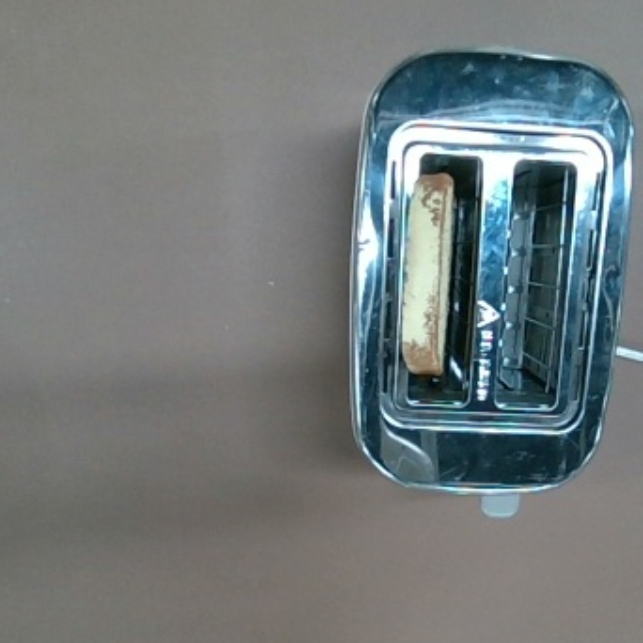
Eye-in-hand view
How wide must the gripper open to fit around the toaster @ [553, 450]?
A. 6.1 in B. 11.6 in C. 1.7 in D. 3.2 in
A
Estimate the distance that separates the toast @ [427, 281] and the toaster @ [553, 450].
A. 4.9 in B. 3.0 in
A
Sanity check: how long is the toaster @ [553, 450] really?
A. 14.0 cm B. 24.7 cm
B
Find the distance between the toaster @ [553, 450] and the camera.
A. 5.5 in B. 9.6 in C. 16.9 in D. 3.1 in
C
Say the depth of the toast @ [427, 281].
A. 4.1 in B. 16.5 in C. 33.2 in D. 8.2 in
B
